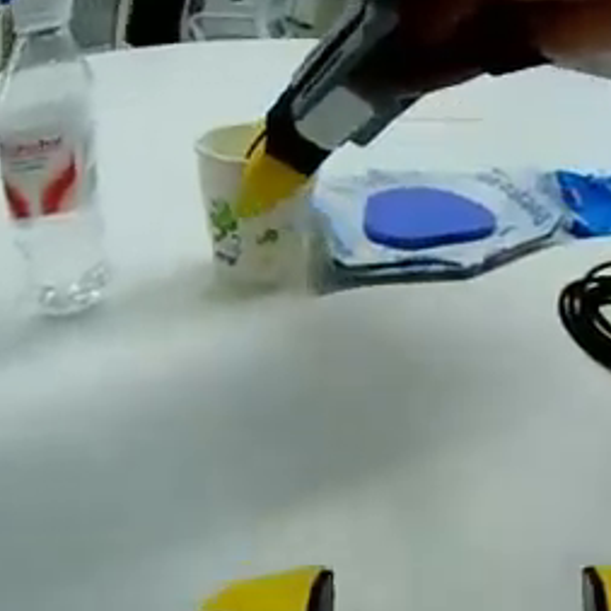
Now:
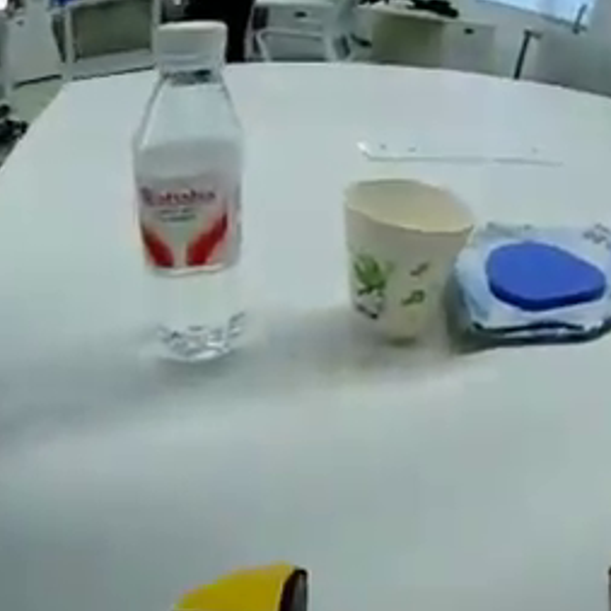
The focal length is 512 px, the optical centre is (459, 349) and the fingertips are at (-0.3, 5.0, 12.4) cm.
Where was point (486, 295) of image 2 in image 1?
[357, 236]
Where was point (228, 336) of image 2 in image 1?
[93, 287]
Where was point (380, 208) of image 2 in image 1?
[224, 148]
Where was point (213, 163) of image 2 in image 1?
[62, 114]
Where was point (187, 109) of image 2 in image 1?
[39, 65]
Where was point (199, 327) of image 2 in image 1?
[67, 280]
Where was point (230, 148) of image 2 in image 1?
[79, 99]
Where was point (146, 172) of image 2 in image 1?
[2, 128]
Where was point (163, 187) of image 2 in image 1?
[15, 139]
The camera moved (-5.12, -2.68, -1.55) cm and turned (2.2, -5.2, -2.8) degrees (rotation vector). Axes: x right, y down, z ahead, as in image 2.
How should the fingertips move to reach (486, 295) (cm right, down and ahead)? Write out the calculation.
Match in image 1: (357, 236)
Lens distortion: small
With the camera's turn undone = (357, 236) rotated by (-2.2, 5.2, 2.8) degrees = (410, 254)
Parallax in x = 410 - 486 = -76 px
Pixels from centre = 410 - 459 = -49 px
Depth = (focal length * move right - pixels from centre * move ahead) / parallax = (512 * (-5.12) - (-49) * (-1.55)) / (-76) = (-2621.44 - 75.95) / (-76) = -2697.39 / (-76) = 35.5 cm
Right of the camera = (x - centre x) * depth / focal length = (486 - 459) * 35.5 / 512 = 1.9 cm
Down from the camera = (y - centre y) * depth / focal length = (295 - 349) * 35.5 / 512 = -3.7 cm
From the fingertips = (right, down, depth) - fingertips = (1.9, -3.7, 35.5) - (-0.3, 5.0, 12.4) = (2.2, -8.7, 23.1) cm
If I closed now, would that point be between the fingertips? no
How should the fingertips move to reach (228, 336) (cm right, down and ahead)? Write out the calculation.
Match in image 1: (93, 287)
Lens distortion: too large to triangulate
Depth ~ 26.0 cm
Right of the camera ~ -12.7 cm
Down from the camera ~ -0.7 cm
From the fingertips = (right, down, depth) - fingertips = (-12.7, -0.7, 26.0) - (-0.3, 5.0, 12.4) = (-12.4, -5.7, 13.6) cm
If I closed now, would that point be between the fingertips? no
